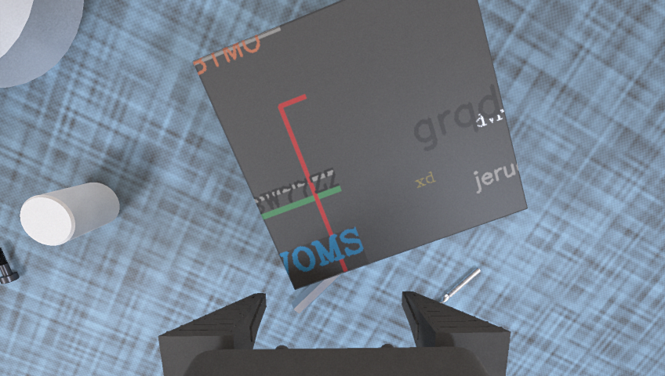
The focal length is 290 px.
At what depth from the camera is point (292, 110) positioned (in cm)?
9.9

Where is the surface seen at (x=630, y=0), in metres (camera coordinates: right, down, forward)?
(0.151, -0.095, 0.148)

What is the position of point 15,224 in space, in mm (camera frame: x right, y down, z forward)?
(-182, 21, 168)

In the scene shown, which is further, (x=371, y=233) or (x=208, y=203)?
(x=208, y=203)

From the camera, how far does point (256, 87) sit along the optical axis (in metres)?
0.097

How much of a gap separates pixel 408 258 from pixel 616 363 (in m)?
0.162

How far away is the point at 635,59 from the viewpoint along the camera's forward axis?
0.154m

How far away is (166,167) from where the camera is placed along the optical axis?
16.2 centimetres

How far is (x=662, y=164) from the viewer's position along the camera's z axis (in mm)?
166

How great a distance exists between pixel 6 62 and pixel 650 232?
34.9 cm

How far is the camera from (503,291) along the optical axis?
0.182 meters

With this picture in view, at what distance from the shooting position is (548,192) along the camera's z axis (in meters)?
0.169

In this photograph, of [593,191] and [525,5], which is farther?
[593,191]

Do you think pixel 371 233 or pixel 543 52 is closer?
pixel 371 233

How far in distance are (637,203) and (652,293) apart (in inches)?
2.48

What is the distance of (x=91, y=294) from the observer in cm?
17.8

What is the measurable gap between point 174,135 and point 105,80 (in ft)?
0.142
